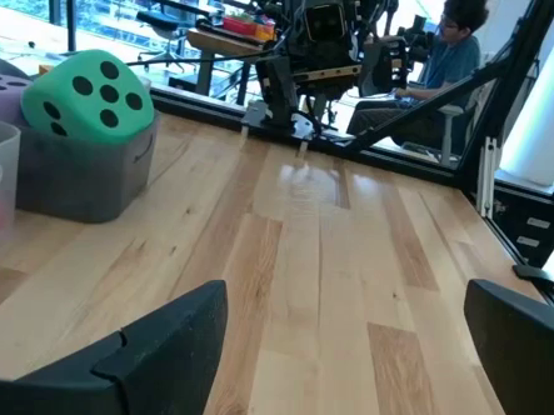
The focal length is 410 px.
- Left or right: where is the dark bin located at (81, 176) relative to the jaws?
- Pretty sure it's left.
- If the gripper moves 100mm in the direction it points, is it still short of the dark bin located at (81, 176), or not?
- yep
